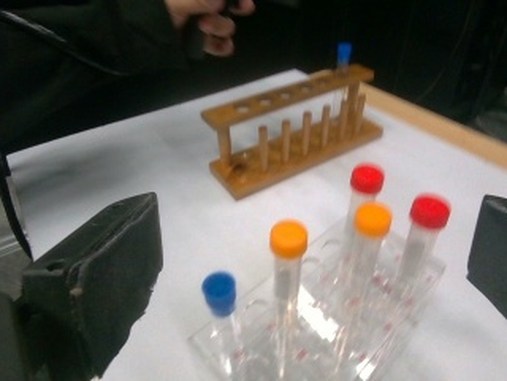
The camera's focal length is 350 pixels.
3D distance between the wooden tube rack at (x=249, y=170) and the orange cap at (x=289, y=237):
23.4cm.
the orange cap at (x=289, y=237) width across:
2.0cm.
